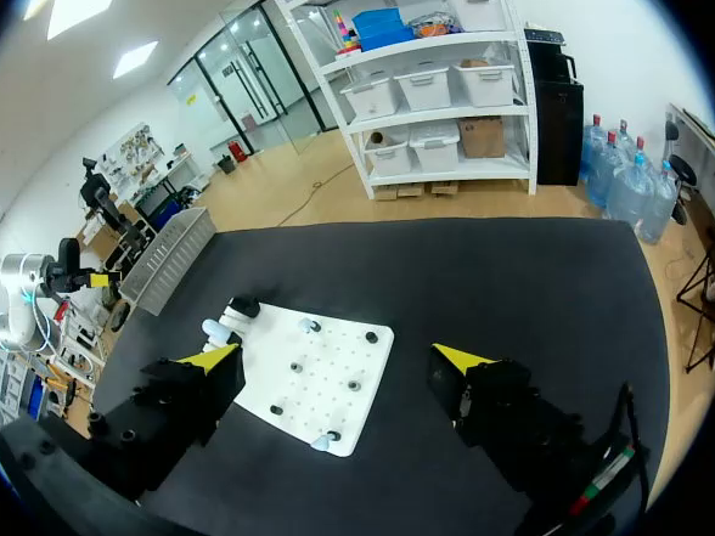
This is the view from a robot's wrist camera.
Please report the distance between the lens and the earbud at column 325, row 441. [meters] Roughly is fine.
I'd say 0.21m.
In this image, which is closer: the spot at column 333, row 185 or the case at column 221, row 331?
Pretty sure it's the case at column 221, row 331.
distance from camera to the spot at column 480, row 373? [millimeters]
71mm from the camera.
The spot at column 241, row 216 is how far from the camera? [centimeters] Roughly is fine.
I'd say 245cm.
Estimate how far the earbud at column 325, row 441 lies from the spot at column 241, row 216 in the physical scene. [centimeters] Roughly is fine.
Roughly 263cm in a straight line.
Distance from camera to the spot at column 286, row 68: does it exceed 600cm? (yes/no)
No
